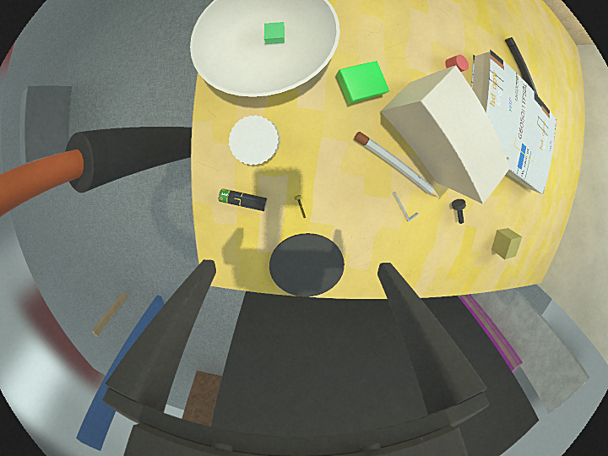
The straight-line distance between the hex key at x=403, y=209 and the block at x=362, y=82 is 5.7 in.
The distance between the lens and the pencil at x=394, y=162 is 7.9 in.
Of the hex key at x=403, y=209 and point x=210, y=398, the one with the larger depth is point x=210, y=398.
Of the two, point x=381, y=144 and the coaster at x=306, y=264, the one nearest the camera is point x=381, y=144.
The depth gap between the block at x=362, y=82 and the farther battery at x=242, y=199 is 2.0 in.
